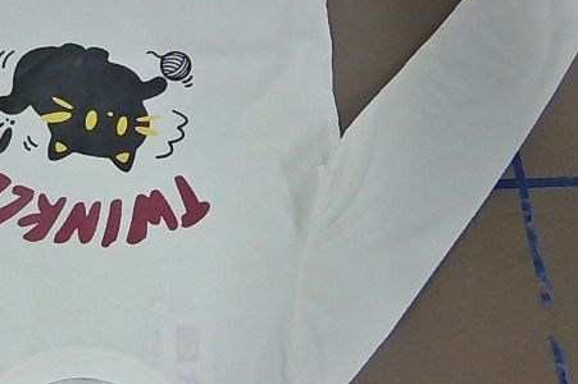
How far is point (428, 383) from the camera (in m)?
0.774
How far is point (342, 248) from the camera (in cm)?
81.0
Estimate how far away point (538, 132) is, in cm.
87.9
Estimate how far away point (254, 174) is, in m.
0.840
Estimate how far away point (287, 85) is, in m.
0.886
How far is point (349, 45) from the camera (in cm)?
91.0
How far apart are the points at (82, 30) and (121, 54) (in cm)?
4.7
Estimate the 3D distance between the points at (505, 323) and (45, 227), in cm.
42.6
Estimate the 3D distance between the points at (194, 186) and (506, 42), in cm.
36.4
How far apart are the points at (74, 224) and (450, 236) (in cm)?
34.8
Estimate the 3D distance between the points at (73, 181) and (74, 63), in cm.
12.4
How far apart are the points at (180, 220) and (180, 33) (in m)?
0.193
